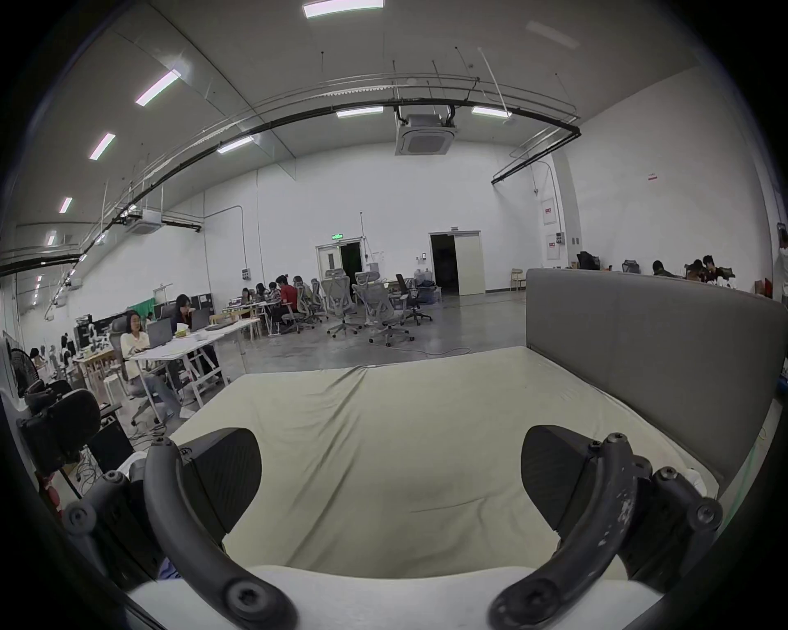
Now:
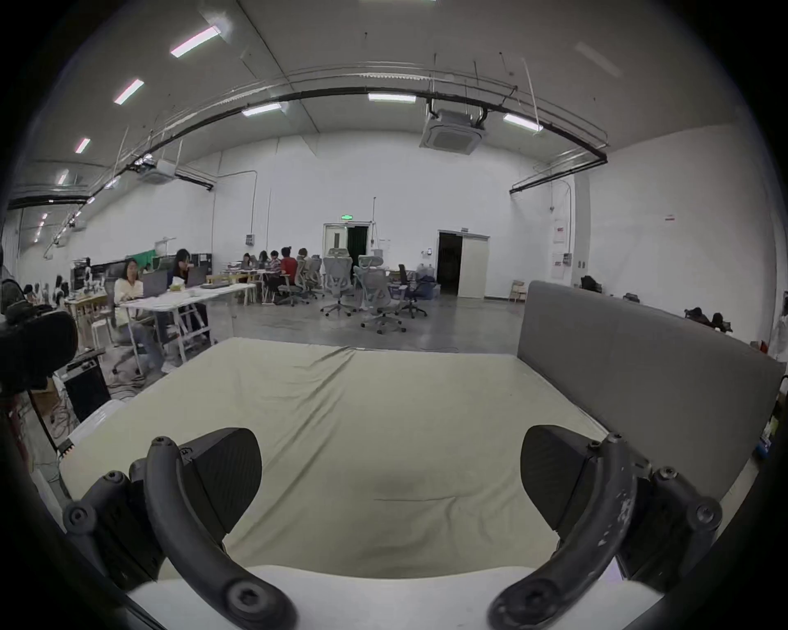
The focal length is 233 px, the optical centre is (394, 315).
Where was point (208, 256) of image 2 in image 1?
[208, 296]
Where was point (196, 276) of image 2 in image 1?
[200, 319]
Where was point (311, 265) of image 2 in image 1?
[310, 289]
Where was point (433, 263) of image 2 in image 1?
[430, 267]
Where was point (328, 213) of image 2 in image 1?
[319, 235]
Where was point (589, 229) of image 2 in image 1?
[577, 204]
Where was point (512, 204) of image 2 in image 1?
[496, 194]
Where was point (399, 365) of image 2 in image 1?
[411, 377]
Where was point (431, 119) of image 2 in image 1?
[402, 126]
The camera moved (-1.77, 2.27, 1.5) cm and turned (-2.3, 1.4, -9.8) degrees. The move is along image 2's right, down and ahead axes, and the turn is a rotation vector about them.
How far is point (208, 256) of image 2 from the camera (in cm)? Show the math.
Match in image 1: (208, 296)
Lens distortion: too large to triangulate
Depth ≈ 644.0 cm
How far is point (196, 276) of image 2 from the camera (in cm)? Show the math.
Match in image 1: (200, 319)
Lens distortion: too large to triangulate
Depth ≈ 193.3 cm
